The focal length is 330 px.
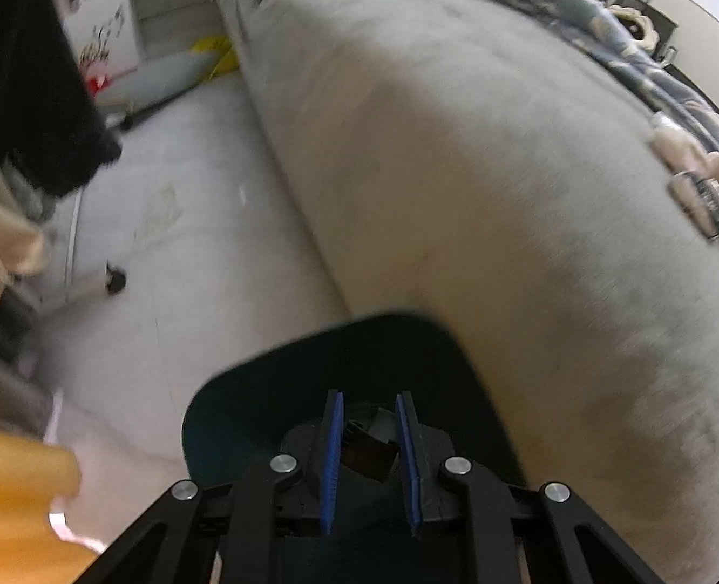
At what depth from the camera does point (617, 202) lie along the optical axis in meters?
0.14

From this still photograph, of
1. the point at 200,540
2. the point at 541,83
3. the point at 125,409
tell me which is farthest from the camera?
the point at 125,409

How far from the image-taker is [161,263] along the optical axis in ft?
1.88

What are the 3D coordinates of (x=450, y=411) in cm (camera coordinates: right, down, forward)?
(7.7, 10.0, 26.0)

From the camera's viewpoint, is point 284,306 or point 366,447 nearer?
point 366,447

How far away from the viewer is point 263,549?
0.05 metres

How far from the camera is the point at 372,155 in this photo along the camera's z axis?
288 mm

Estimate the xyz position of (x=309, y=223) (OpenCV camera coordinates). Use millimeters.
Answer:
(-81, -112, 527)

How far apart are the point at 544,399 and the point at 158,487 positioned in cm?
53.7

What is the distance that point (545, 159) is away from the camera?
0.17 metres

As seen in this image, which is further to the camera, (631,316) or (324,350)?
(324,350)

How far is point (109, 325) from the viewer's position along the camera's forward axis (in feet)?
1.62

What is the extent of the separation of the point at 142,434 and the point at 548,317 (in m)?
0.57

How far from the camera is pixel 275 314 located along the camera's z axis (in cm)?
55.4

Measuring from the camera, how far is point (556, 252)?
0.15 metres

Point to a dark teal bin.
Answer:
[275,391]

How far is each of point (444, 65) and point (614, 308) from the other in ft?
0.72

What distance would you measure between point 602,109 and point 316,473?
1.168ft
